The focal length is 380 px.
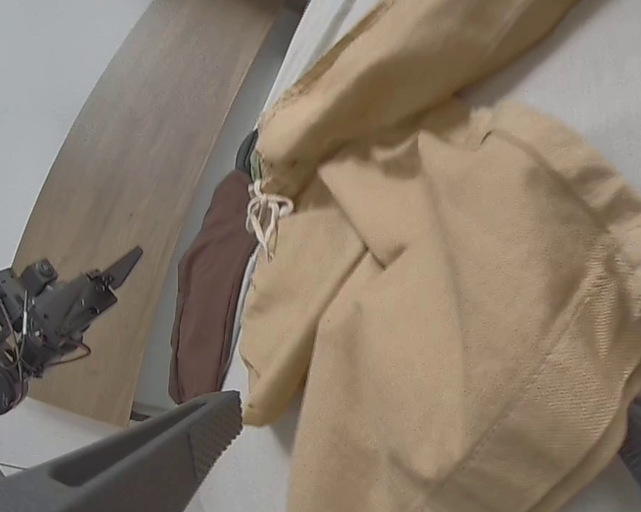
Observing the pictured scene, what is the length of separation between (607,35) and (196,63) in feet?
3.955

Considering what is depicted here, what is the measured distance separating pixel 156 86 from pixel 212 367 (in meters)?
0.890

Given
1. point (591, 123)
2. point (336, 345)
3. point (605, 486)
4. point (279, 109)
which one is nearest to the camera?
point (605, 486)

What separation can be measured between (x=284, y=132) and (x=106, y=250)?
31.66 inches

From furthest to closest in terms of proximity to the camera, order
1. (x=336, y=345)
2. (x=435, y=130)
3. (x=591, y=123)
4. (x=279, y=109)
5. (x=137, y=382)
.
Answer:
(x=137, y=382), (x=279, y=109), (x=435, y=130), (x=336, y=345), (x=591, y=123)

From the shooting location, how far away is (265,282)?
0.356 m

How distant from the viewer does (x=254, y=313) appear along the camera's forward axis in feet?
1.215

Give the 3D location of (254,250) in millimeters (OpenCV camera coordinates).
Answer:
(-85, -7, 497)

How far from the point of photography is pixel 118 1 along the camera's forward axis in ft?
3.398

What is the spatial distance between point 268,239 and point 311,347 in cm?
17.7

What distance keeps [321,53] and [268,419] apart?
0.528 m

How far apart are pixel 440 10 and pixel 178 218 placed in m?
0.966

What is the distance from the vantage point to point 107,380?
90.8cm

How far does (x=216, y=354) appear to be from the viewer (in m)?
0.495

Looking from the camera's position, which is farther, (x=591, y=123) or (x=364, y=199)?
(x=364, y=199)

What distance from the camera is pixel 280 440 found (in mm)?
275

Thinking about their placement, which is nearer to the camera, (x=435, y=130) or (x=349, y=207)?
(x=435, y=130)

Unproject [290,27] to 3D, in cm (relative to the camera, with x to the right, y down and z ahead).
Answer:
(-13.6, -78.4, 119.6)

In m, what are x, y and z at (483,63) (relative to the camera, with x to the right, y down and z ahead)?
(0.073, -0.090, 0.151)

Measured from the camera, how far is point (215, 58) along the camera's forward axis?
1.098m

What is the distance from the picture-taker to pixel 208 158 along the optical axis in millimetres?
1062

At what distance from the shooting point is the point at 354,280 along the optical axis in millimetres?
199
